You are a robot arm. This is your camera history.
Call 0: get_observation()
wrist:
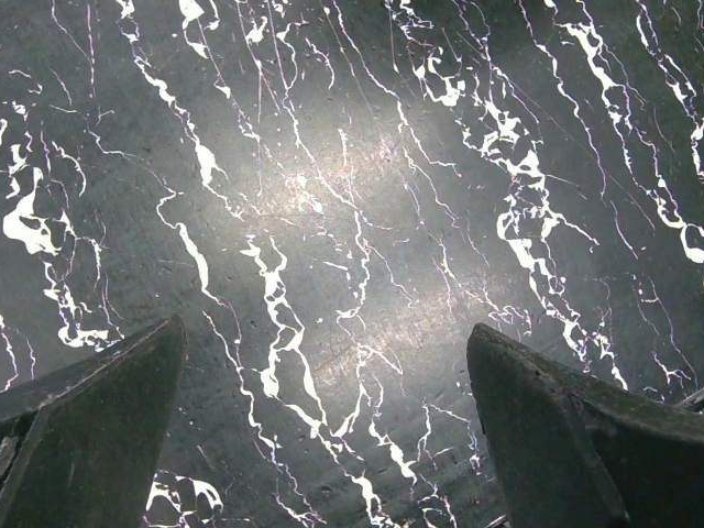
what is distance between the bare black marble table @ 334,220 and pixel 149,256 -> 13.3 cm.
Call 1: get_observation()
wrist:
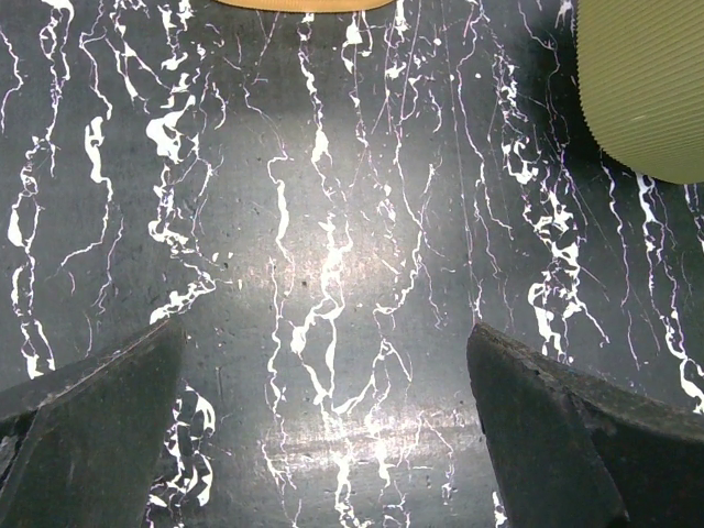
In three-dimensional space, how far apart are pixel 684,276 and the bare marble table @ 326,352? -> 36.2 cm.
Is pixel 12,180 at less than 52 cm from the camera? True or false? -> True.
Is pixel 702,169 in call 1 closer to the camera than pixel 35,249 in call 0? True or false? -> False.
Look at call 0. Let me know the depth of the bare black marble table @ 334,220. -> 35.0 cm.
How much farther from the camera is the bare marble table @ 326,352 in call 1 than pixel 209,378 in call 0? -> 5.0 cm.
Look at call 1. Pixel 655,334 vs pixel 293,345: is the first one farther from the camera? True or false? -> True.
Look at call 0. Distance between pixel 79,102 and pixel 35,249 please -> 10.3 cm.
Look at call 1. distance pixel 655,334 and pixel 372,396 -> 28.1 cm.
